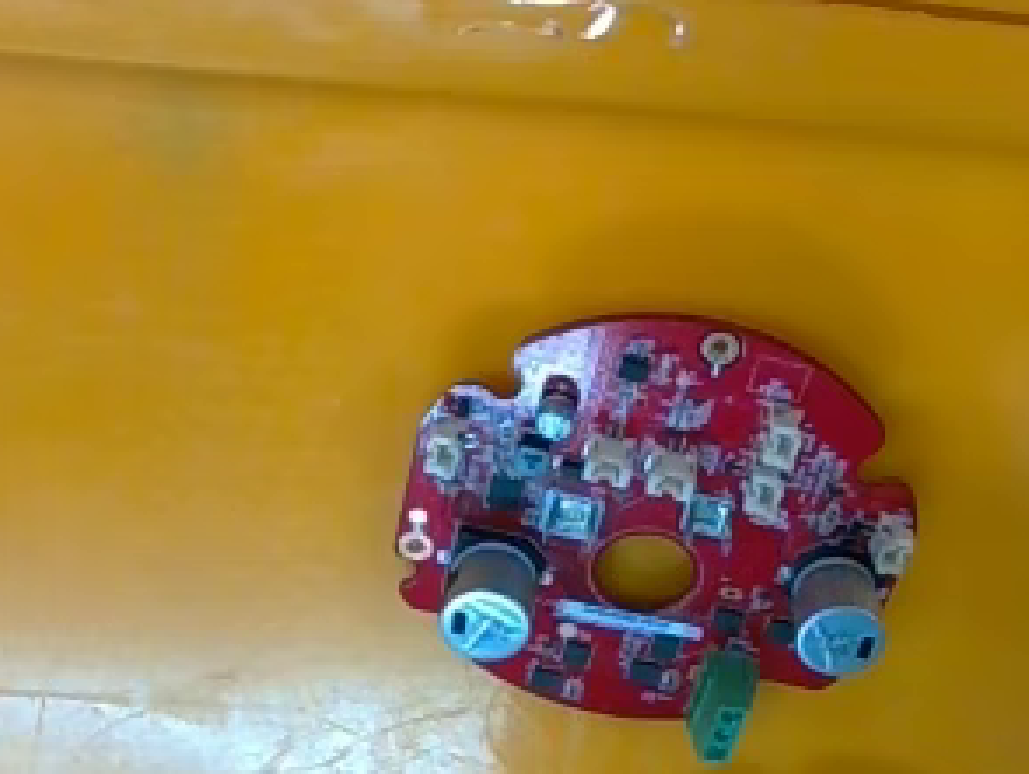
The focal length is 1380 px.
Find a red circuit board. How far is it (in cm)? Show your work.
Position in the image: (663, 404)
Endpoints: (415, 462), (900, 569)
Span in pixels = sqrt((900 - 415)**2 + (569 - 462)**2) = 497 px
Physical span ~ 8.9 cm
Distance from the camera = focal length * physical span / span in pixels = 1380 * 8.9 / 497 = 24.7 cm
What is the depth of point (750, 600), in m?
0.260
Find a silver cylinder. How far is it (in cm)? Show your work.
Position in the image: (488, 604)
Endpoints: (479, 661), (497, 543)
Span in pixels = sqrt((497 - 479)**2 + (661 - 543)**2) = 119 px
Physical span ~ 2.1 cm
Distance from the camera = focal length * physical span / span in pixels = 1380 * 2.1 / 119 = 24.4 cm
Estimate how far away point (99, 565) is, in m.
0.259
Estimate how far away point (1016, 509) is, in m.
0.264
